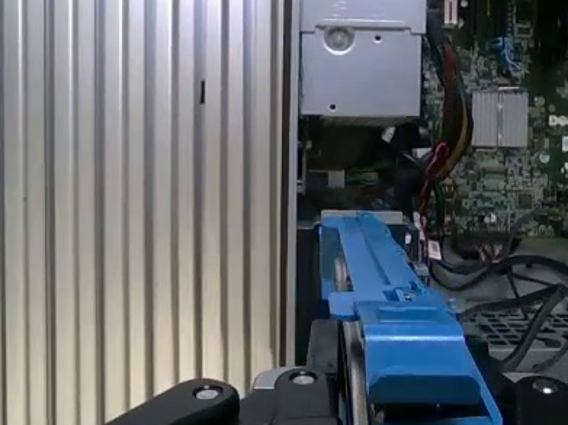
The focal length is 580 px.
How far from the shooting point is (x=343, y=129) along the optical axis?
0.354 m

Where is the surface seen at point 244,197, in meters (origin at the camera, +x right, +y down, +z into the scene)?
(-0.032, -0.013, 0.488)

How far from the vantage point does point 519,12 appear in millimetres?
432

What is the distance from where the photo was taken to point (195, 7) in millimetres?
475

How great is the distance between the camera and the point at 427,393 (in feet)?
0.361

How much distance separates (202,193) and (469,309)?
9.35 inches

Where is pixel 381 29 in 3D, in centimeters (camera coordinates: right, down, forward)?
(5.1, -9.7, 29.5)

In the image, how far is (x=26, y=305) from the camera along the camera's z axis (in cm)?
50.8

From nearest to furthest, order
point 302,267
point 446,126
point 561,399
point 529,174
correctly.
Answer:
point 561,399, point 302,267, point 446,126, point 529,174

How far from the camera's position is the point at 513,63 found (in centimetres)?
43.5

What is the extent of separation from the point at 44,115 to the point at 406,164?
0.306 meters

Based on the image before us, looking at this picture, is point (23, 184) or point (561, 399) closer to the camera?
point (561, 399)

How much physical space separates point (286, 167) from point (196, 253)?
0.213 metres

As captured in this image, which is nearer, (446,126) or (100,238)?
(446,126)

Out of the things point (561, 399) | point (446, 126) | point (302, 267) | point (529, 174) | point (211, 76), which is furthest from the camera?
point (211, 76)

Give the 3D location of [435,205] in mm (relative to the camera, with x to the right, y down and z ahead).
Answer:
(120, -6, 451)

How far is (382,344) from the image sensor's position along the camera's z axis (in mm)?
116

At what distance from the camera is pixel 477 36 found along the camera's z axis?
43.5 cm

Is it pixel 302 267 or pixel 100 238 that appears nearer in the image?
pixel 302 267

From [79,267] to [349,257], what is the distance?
0.378m

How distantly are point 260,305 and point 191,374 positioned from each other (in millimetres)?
84

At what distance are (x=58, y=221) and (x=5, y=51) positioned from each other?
0.488ft

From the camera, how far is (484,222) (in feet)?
1.486
